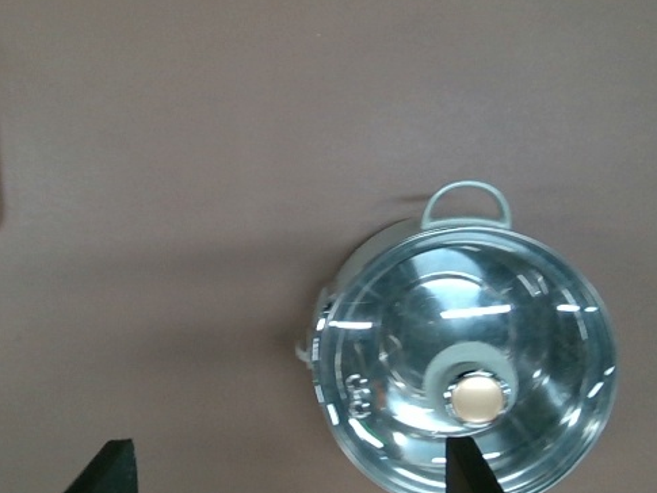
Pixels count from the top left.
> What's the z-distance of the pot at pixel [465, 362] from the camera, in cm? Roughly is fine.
39
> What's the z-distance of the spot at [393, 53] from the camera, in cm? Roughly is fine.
53
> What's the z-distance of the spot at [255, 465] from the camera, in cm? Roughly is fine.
59
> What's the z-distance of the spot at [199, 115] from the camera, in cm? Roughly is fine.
55
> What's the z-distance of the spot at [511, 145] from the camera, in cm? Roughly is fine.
53
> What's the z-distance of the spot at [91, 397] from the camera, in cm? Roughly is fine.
59
